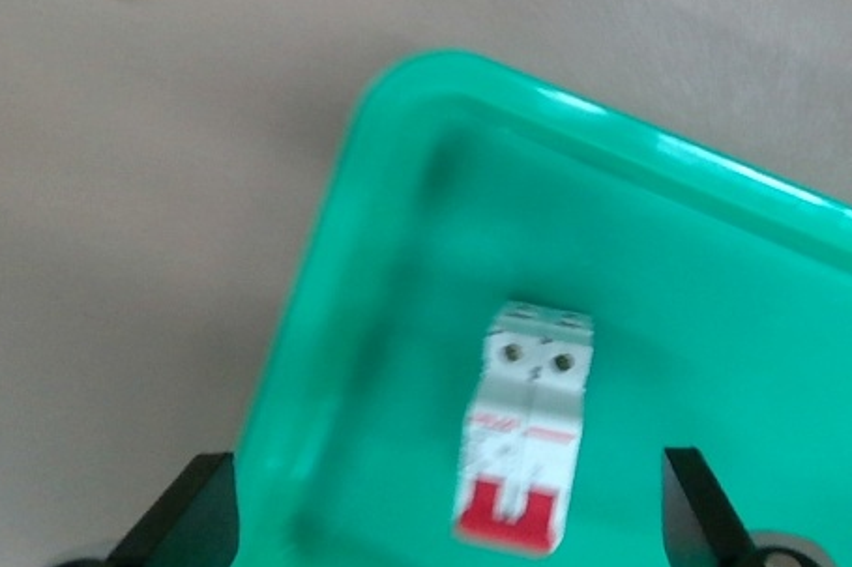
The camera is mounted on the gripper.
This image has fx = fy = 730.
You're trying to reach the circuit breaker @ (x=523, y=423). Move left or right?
Pretty sure it's right.
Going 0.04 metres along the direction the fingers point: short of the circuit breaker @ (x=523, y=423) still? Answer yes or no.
Yes.
